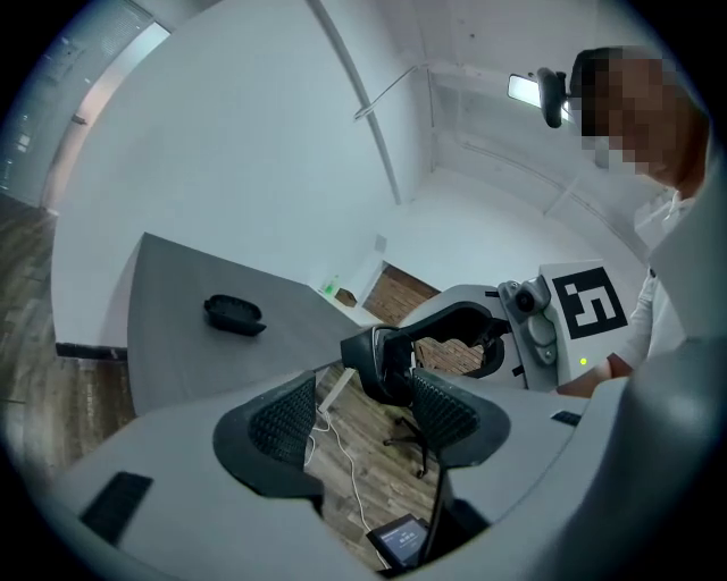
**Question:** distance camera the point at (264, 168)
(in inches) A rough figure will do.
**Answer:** Estimated at 28 in.

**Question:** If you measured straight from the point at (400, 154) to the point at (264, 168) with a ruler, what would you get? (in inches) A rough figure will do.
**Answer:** approx 52 in

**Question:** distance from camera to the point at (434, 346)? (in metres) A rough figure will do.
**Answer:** About 1.89 m.

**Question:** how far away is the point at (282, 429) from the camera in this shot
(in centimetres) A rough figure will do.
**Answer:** 6 cm.

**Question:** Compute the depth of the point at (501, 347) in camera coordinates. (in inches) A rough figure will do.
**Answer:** Depth: 5 in.

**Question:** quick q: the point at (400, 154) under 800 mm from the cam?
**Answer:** no

